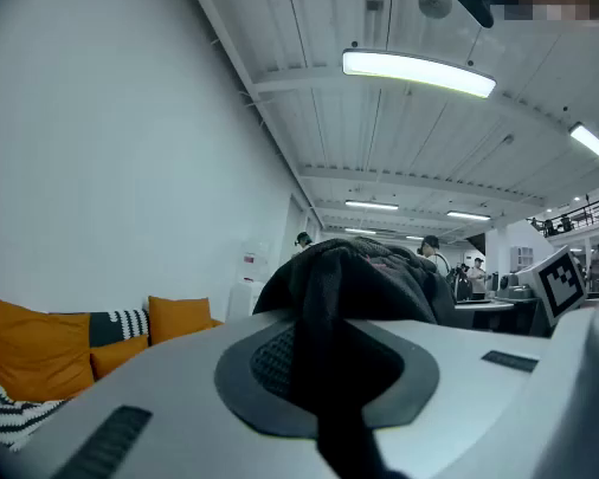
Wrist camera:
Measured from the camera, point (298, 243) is 3.00 meters away.
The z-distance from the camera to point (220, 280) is 1.81 meters.
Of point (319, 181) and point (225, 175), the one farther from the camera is point (319, 181).
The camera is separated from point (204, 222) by 1.49 meters.
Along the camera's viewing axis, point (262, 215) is 2.50 meters out.
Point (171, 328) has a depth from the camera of 1.01 meters.
